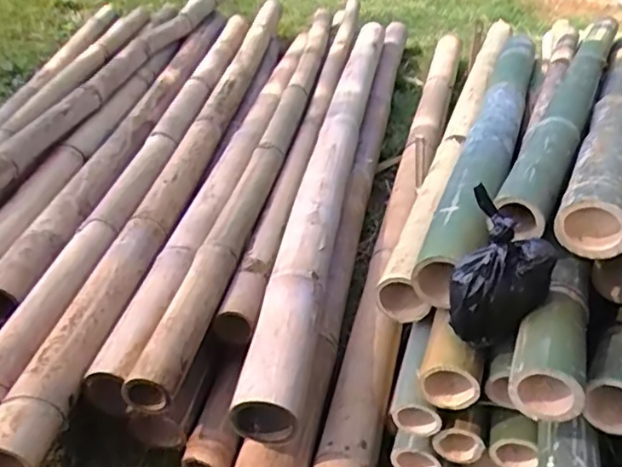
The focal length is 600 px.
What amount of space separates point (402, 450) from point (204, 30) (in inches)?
55.33

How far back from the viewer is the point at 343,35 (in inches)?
73.02

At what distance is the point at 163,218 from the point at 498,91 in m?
0.621

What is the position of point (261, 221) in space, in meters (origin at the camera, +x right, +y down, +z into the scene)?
(-0.082, -0.020, 0.987)

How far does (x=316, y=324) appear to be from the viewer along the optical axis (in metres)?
0.823

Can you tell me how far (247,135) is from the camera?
1277mm

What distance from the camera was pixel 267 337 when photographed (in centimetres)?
77.3

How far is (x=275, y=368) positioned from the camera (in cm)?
71.0

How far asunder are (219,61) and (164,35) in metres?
0.187

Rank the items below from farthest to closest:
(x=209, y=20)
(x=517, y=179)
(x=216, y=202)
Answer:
1. (x=209, y=20)
2. (x=216, y=202)
3. (x=517, y=179)

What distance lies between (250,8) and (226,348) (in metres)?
1.901

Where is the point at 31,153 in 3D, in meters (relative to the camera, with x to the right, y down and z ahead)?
(-0.598, -0.171, 1.283)

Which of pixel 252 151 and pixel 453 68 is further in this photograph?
pixel 453 68

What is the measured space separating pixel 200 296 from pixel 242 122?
0.662m

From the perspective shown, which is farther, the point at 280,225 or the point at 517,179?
the point at 280,225

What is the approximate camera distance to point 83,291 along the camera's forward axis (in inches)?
33.04

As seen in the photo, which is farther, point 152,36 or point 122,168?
point 152,36

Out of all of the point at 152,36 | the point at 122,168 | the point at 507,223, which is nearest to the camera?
the point at 507,223

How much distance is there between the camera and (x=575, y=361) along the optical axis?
0.538 meters

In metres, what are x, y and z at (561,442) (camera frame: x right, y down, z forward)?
(0.236, 0.197, 0.565)

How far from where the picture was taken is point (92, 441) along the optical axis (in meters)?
0.827

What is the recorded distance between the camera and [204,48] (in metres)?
1.698

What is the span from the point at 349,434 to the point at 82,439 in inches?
14.49
